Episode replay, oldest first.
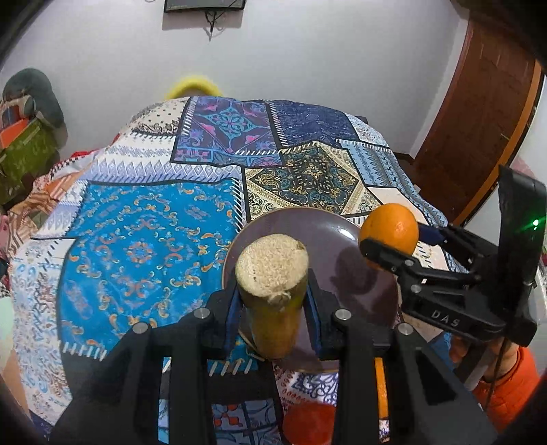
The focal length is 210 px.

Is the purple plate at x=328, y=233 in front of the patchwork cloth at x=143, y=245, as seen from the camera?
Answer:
no
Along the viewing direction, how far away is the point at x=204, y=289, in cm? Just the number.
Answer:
18.9
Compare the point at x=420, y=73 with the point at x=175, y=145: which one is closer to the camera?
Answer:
point at x=175, y=145
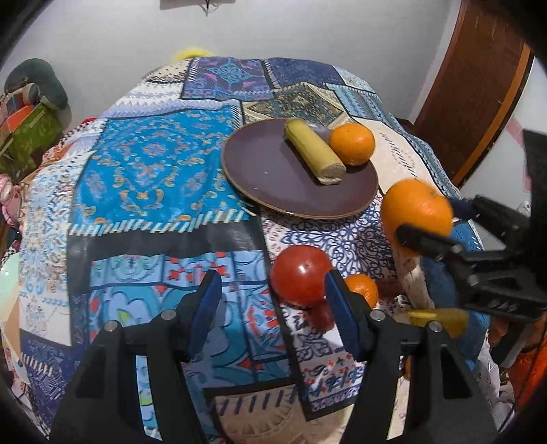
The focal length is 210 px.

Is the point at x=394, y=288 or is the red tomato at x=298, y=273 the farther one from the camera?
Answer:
point at x=394, y=288
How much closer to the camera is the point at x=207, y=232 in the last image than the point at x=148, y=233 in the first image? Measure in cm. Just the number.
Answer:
3.1
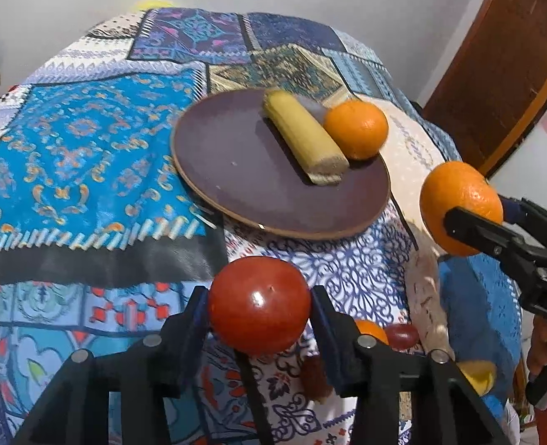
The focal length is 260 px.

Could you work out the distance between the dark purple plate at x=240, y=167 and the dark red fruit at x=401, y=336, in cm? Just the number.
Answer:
17.3
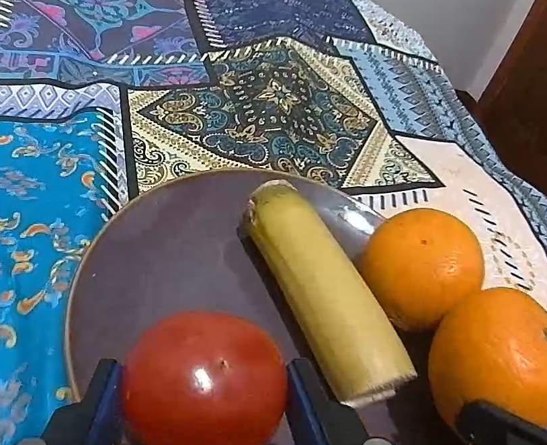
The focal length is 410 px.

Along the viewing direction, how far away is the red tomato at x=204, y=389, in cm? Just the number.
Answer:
9.3
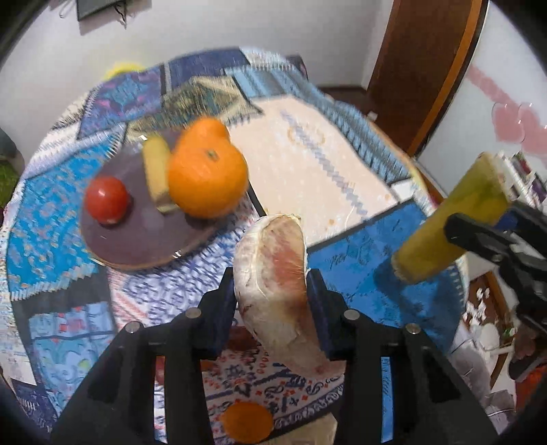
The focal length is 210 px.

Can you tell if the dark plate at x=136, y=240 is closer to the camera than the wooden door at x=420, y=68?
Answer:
yes
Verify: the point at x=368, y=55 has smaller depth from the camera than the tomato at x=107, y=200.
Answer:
no
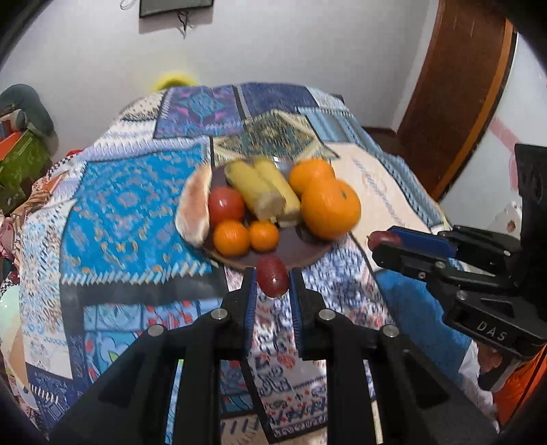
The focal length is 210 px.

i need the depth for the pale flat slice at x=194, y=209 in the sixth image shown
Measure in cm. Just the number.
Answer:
20.1
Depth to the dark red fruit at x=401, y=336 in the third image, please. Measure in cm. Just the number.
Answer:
14.4
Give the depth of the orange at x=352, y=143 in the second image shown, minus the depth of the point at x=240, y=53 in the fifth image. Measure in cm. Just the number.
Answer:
-17.3
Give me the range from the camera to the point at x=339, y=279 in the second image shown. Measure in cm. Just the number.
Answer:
10.3
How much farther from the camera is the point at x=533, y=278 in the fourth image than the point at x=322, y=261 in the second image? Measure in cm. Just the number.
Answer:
13.8
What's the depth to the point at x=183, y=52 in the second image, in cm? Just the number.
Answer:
81.9
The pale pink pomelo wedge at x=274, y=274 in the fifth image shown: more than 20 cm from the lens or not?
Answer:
no
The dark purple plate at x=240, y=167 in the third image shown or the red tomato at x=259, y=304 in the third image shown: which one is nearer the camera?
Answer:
red tomato
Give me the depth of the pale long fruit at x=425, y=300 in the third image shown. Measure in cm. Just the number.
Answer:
16.4
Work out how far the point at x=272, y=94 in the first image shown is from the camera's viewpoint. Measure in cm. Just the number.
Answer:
110.1
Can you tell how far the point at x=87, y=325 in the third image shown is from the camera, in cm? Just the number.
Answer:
10.7
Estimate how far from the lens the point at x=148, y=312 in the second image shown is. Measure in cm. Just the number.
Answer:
13.1
